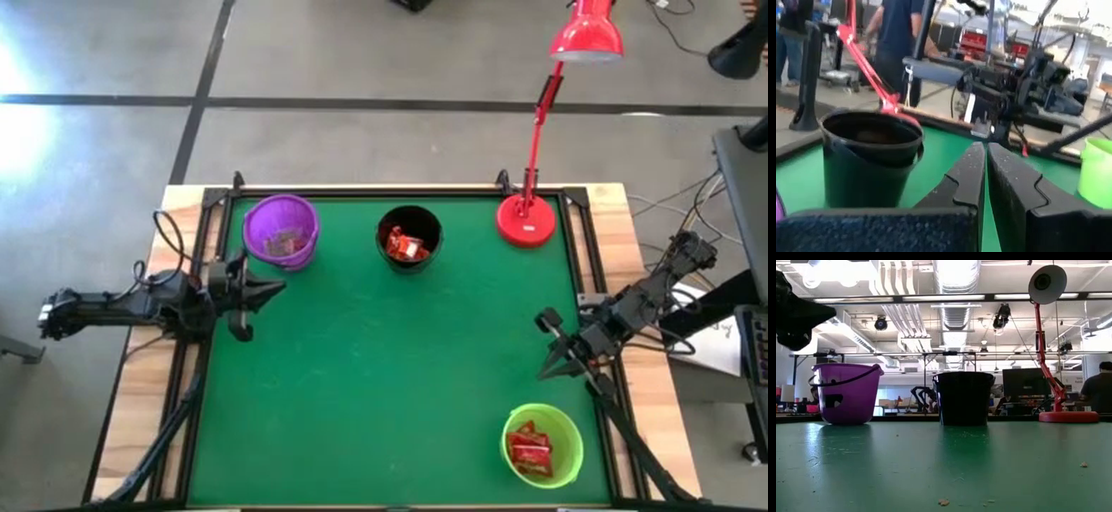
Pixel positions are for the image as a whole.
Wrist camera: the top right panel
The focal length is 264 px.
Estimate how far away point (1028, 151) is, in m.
0.771
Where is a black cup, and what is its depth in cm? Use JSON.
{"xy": [870, 158], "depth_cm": 32.0}
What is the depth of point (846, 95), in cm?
407.0
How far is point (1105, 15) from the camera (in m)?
4.244
